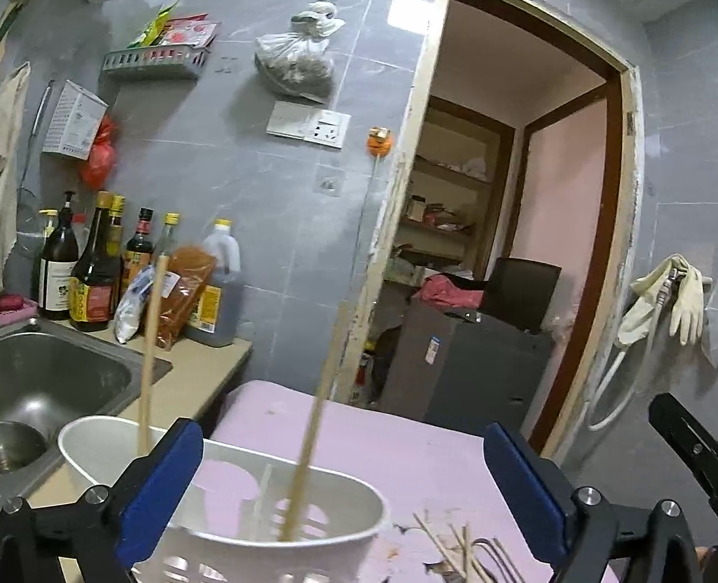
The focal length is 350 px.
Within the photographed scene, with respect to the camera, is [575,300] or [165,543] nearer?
[165,543]

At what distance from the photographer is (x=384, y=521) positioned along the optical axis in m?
0.143

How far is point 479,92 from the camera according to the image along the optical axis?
1.860 meters

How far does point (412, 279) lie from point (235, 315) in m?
1.429

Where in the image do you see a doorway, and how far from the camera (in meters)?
(506, 227), 1.891 meters

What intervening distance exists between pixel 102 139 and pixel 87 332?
449mm

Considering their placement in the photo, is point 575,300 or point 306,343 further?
point 575,300

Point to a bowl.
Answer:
[3, 446]

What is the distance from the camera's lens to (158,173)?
2.206ft

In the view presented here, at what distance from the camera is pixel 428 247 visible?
2058 mm

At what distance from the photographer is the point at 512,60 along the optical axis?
1508mm

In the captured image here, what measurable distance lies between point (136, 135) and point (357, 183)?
0.565m

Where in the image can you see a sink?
(19, 373)

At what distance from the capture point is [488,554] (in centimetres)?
26.1

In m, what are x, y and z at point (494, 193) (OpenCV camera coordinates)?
(0.832, -0.612, 1.944)

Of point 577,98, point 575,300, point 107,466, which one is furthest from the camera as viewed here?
point 577,98

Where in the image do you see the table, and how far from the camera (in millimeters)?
(394,451), 432 millimeters

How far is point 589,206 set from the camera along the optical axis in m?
1.159

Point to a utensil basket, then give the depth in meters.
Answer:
[249,574], 0.115 meters

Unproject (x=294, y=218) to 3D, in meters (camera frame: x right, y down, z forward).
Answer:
(-0.136, -0.158, 0.716)

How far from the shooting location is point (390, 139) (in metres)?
0.693

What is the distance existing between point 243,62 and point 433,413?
124.9cm
